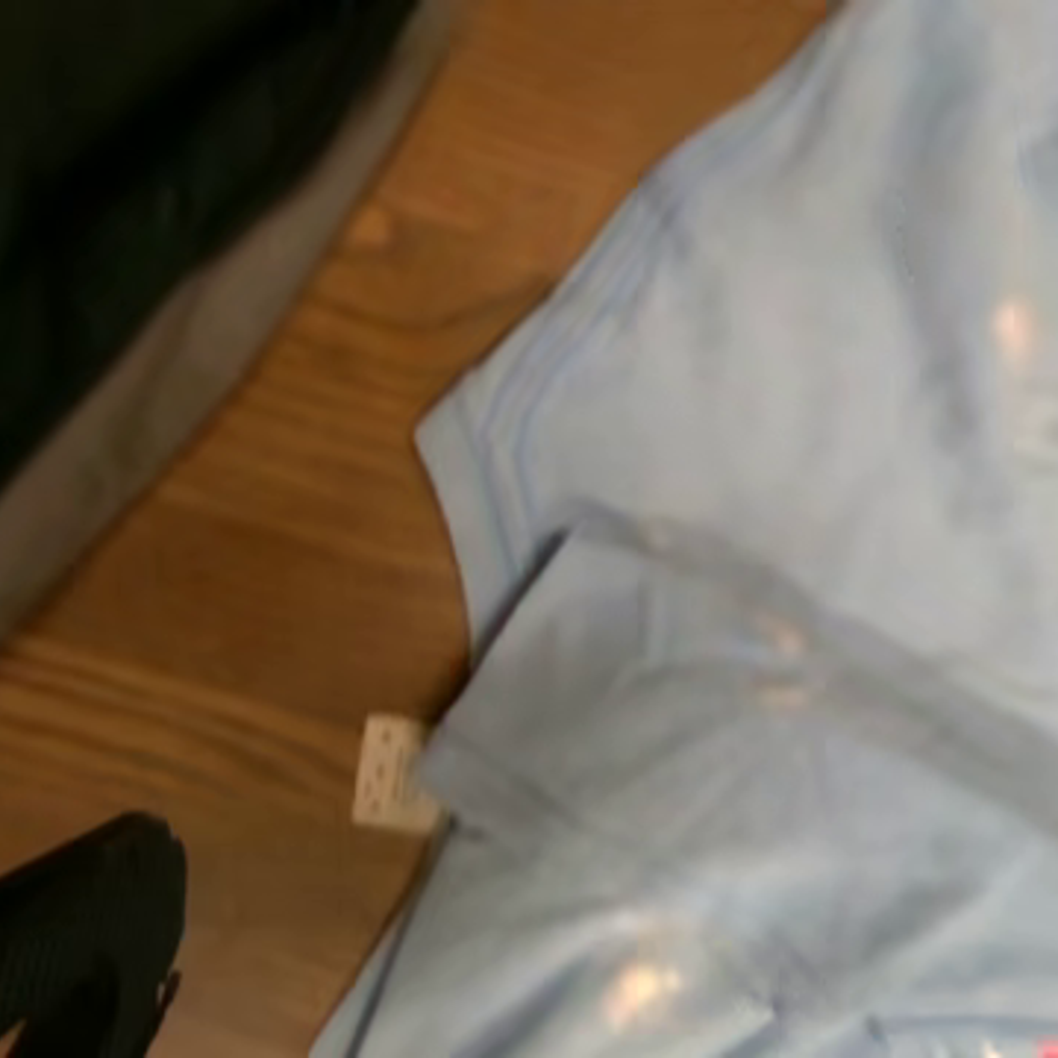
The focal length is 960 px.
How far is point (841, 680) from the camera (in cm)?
24.7
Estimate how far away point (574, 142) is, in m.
0.232
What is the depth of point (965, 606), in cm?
25.2
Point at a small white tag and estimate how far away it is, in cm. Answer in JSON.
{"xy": [395, 771], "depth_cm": 23.1}
